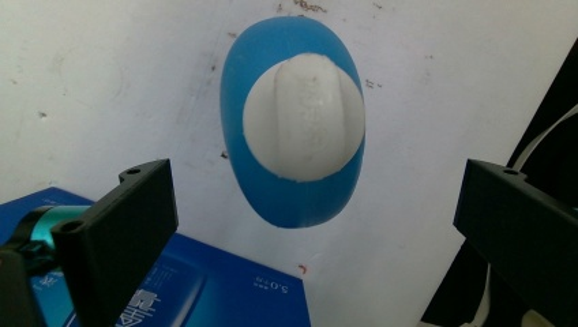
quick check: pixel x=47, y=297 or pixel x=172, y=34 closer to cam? pixel x=47, y=297
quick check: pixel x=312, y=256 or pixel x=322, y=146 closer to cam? pixel x=322, y=146
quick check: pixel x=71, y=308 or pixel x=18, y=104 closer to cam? pixel x=71, y=308
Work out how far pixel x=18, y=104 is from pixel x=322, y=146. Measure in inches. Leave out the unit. 11.6
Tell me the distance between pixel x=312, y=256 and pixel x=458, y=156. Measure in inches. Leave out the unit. 6.7
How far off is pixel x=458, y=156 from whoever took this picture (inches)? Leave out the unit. 11.1
